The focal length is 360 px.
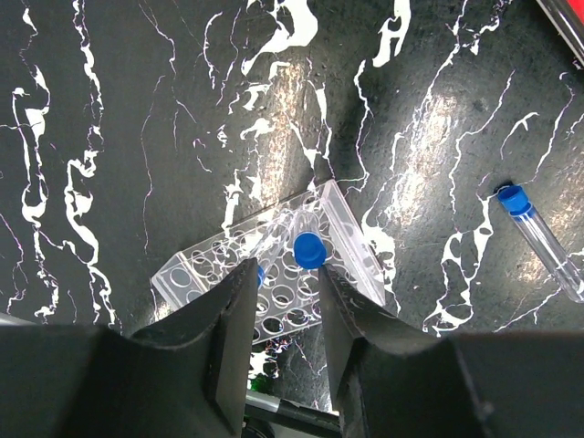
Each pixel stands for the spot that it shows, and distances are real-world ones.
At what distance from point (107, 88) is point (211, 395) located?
214 millimetres

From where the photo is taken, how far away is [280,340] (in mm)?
283

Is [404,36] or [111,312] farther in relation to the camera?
[111,312]

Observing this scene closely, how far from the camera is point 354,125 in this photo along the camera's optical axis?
0.669ft

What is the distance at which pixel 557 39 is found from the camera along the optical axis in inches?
6.69

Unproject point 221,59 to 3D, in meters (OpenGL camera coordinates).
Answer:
(-0.041, 0.093, -0.202)

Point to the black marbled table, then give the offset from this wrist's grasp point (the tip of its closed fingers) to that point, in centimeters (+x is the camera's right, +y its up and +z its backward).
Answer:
[137,110], offset (-9.7, 9.0, -7.4)

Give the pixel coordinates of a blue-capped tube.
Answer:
[309,247]

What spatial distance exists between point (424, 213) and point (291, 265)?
9.4 cm

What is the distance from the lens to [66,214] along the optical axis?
0.27 m

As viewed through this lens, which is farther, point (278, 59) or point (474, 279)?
point (474, 279)

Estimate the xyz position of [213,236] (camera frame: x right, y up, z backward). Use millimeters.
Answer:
(-57, -10, -252)

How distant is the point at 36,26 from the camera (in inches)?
8.39

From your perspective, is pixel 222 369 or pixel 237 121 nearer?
pixel 222 369

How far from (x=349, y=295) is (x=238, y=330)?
0.122ft

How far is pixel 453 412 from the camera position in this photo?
4.3 centimetres

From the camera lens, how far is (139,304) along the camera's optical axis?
11.57 inches

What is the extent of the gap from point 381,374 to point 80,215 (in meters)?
0.27

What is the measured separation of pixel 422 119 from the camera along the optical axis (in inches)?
7.71
